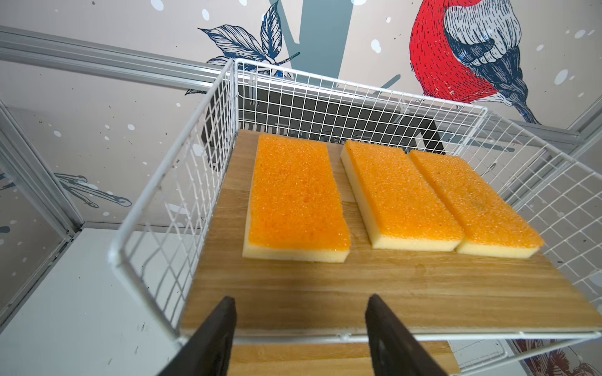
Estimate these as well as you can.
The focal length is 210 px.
### If the two objects switched spots, which would shift left in the camera's view, the carried orange sponge near [408, 221] or the orange rectangular sponge near [298, 227]? Answer in JSON.
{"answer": "the carried orange sponge"}

### If the carried orange sponge near [408, 221] slid into the orange rectangular sponge near [298, 227], which way would the orange rectangular sponge near [298, 227] get knocked from the camera's view, right or left? Answer in JSON.
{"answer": "left"}

### If the left and right halves of the photo were swapped, would the part of the bottom board near [446, 291] end up in the left half? Answer in JSON.
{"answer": "yes"}

